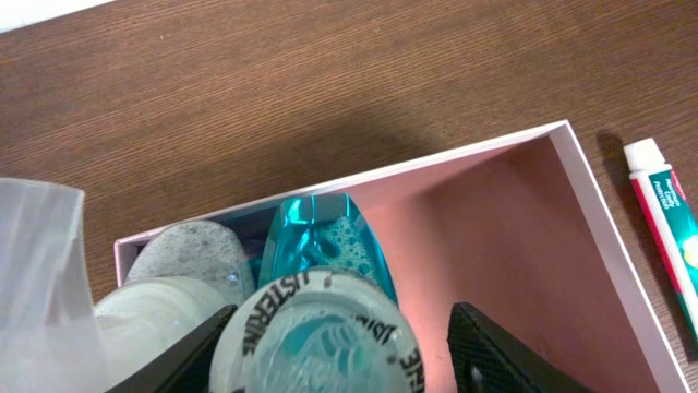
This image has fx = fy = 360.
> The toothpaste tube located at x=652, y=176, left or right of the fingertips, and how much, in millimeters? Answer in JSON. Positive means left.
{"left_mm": -192}
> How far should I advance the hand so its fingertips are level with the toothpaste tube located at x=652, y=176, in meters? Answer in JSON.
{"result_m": 0.135}
